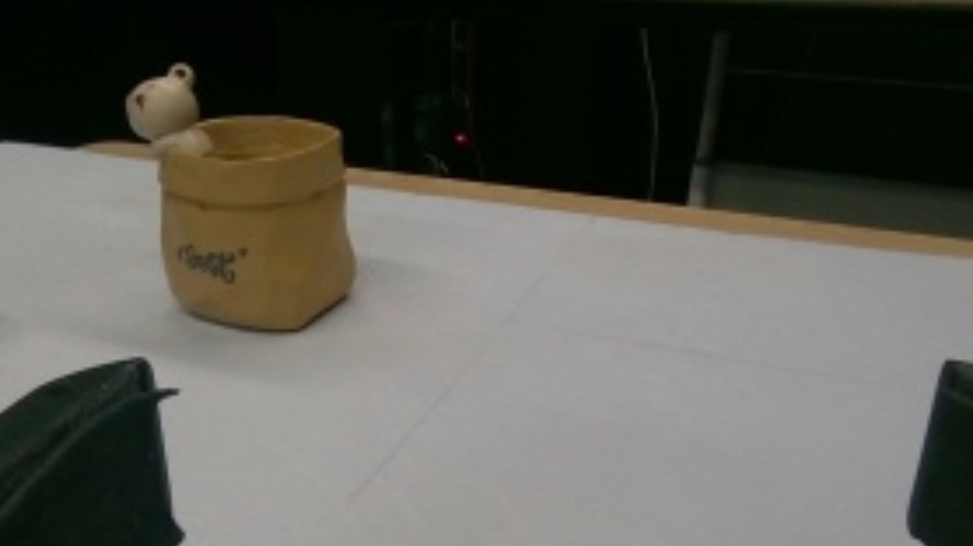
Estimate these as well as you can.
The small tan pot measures 7.7 centimetres across.
